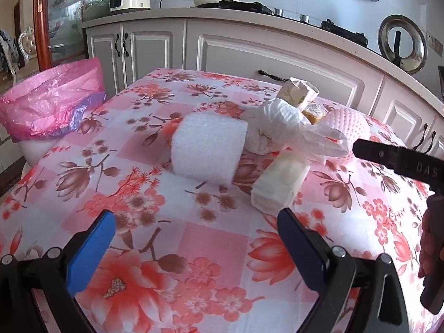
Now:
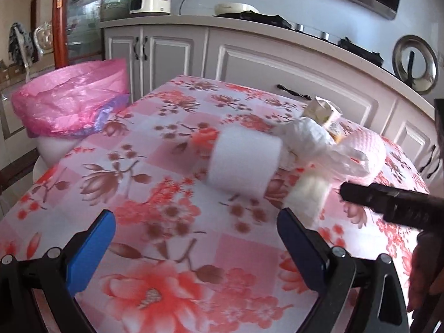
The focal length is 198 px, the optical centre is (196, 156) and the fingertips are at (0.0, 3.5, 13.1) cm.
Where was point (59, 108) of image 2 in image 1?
[36, 112]
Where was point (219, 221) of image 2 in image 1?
[184, 209]
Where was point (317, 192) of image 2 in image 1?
[292, 175]
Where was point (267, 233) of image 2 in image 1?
[236, 221]
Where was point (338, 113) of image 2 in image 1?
[314, 92]
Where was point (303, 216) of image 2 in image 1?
[270, 200]
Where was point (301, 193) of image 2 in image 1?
[273, 177]
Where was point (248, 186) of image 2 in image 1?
[214, 173]
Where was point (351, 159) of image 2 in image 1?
[327, 138]
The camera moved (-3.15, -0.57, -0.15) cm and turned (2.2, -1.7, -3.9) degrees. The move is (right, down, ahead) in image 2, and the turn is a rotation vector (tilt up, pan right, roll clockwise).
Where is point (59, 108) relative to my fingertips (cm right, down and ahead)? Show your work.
Match in image 1: (36, 112)
Lens distortion: too large to triangulate
Estimated depth ≈ 23.7 cm
Right of the camera ≈ -20.6 cm
Down from the camera ≈ -7.1 cm
Offset = (right, down, depth) - fingertips = (-20.6, -7.1, 23.7) - (0.0, 3.5, 13.1) = (-20.6, -10.6, 10.6) cm
Is that point where the fingertips would close? no
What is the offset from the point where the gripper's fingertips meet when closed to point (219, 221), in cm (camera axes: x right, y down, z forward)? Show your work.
Match in image 1: (184, 209)
Lens distortion: small
With the camera's turn undone = (184, 209) rotated by (-2.2, 1.7, 3.9) degrees = (186, 216)
Disparity in x = 186 - 219 = -33 px
Pixels from centre = 186 - 196 = -10 px
Depth = (focal length * move right - pixels from centre * move ahead) / disparity = (198 * (-3.15) - (-10) * (-0.15)) / (-33) = (-623.7 - 1.5) / (-33) = -625.2 / (-33) = 18.9 cm
Right of the camera ≈ 2.3 cm
Down from the camera ≈ 6.5 cm
Offset = (right, down, depth) - fingertips = (2.3, 6.5, 18.9) - (0.0, 3.5, 13.1) = (2.3, 3.0, 5.8) cm
Is that point where the fingertips would close? no
